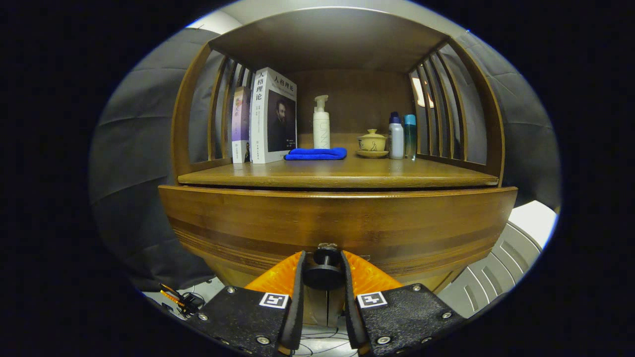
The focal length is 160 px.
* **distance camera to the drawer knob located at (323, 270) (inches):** 4.5
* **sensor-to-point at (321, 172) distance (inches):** 7.8
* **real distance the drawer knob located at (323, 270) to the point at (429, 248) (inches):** 5.2
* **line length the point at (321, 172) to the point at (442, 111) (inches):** 14.5
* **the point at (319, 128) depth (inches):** 15.4
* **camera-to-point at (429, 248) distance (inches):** 5.8
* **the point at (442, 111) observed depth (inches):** 11.0
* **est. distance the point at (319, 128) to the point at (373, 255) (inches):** 13.9
